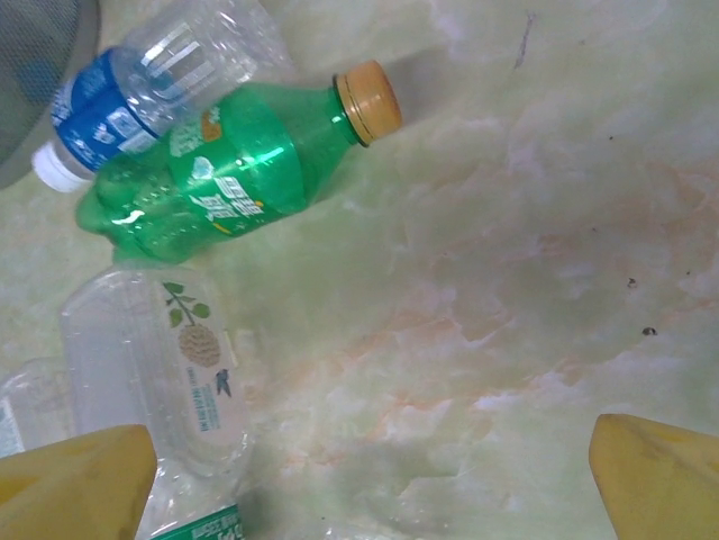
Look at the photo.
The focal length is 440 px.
claw alignment to the green bottle at pixel (245, 165) (cm) ... 5 to the left, 4 up
gripper advance to level with the orange cap at pixel (365, 90) (cm) ... 12
Fingers up or down in cam image for the orange cap at pixel (365, 90) ... up
tool tip to the green bottle at pixel (245, 165) along axis (cm) ... 11
